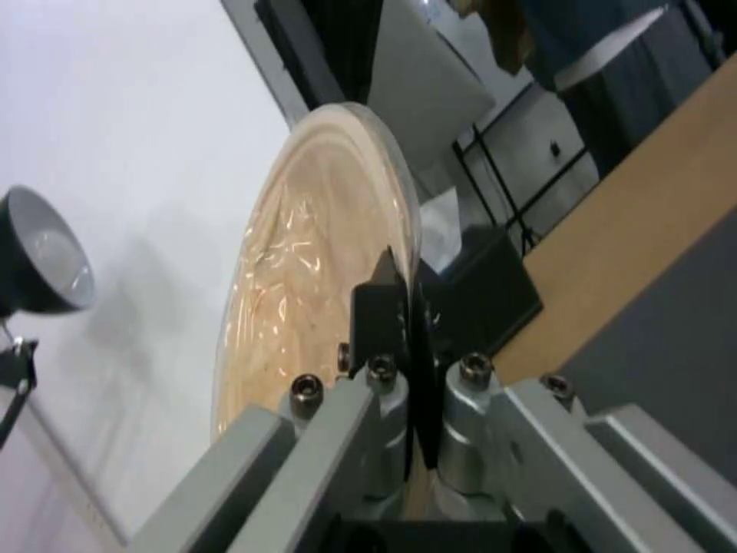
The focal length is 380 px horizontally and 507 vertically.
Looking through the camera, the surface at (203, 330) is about 60.6 centimeters away.
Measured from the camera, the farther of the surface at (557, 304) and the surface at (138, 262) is the surface at (138, 262).
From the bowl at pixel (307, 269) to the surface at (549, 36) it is 119.2 centimeters.
